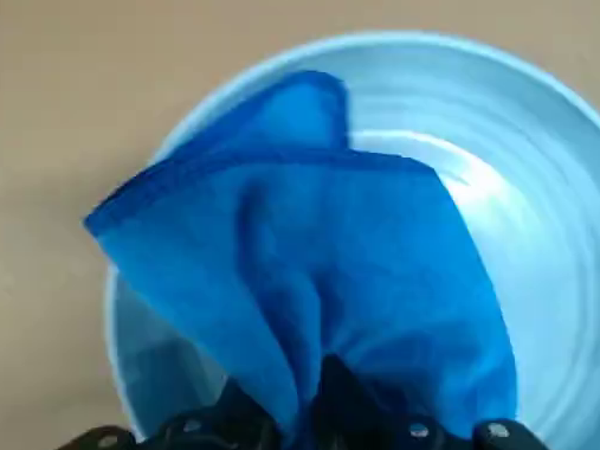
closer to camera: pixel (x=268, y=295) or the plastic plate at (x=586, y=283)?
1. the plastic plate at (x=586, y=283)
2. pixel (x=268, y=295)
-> 2
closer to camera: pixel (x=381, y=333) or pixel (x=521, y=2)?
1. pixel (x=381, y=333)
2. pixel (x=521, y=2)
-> 1
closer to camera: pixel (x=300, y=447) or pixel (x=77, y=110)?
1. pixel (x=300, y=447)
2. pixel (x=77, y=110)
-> 1
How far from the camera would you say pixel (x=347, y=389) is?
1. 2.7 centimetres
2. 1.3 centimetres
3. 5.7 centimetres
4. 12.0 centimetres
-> 4
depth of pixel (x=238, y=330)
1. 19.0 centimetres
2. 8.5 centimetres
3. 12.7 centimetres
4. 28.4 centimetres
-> 3
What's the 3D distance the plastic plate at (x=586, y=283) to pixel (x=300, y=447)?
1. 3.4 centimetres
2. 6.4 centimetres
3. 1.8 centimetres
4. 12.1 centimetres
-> 4
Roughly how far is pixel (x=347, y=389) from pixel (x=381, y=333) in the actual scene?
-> 2.5 centimetres
